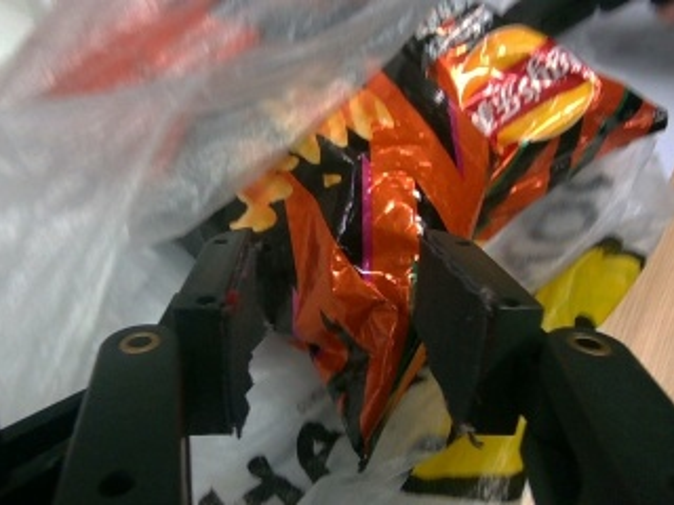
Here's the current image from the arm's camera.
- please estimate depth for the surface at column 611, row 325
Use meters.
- 0.205 m
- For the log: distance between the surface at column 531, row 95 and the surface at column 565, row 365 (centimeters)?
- 13.0 cm
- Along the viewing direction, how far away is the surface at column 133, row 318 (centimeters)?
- 16.8 cm
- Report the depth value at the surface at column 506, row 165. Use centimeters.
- 16.5 cm
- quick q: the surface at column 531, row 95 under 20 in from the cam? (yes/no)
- yes
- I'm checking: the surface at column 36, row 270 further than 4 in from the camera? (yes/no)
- yes
